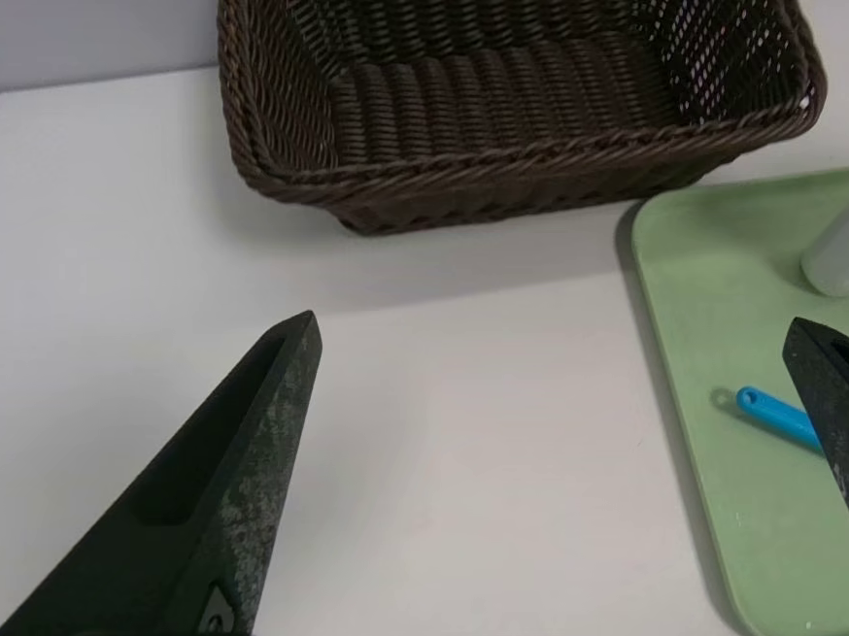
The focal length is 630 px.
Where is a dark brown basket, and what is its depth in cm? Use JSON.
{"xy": [427, 113], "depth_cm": 41.7}
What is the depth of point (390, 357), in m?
0.365
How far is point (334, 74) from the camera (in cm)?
42.5
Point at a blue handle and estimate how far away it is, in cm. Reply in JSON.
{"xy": [764, 406], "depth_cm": 33.2}
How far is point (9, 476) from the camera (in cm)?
33.9
